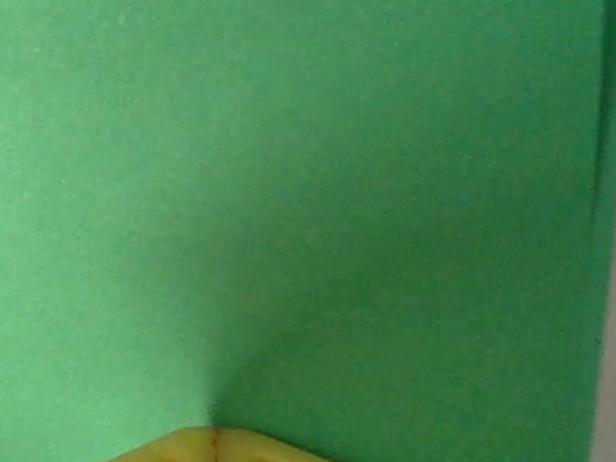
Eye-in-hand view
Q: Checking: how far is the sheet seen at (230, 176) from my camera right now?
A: about 7 centimetres
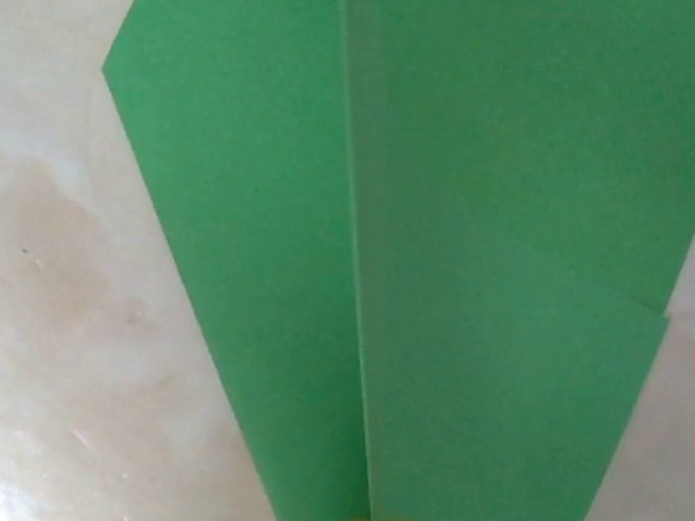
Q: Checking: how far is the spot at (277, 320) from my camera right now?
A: about 11 centimetres
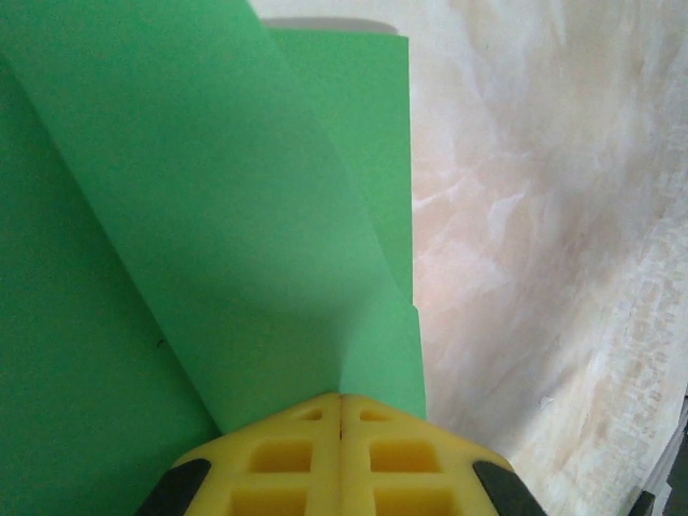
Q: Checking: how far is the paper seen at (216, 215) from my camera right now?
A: about 8 centimetres
